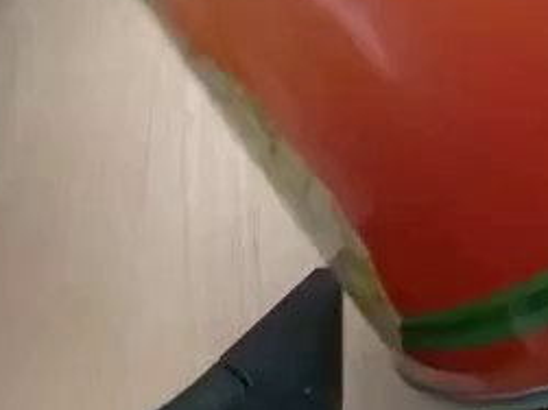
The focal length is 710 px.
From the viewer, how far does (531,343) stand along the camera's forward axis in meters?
0.071

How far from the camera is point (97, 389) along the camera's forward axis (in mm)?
142

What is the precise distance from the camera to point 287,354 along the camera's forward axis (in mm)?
75

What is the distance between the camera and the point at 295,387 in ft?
0.222

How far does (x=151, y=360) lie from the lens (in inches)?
5.53

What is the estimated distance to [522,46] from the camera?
6.1cm
